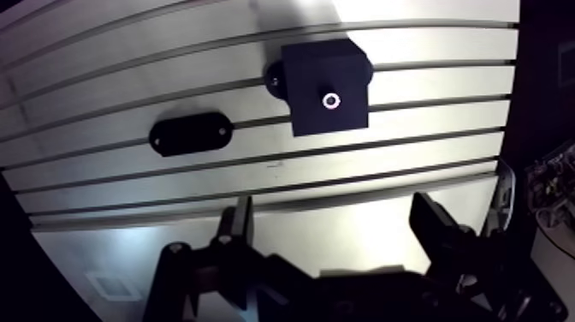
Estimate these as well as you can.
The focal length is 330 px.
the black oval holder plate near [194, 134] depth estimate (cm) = 37
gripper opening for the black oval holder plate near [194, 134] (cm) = 4
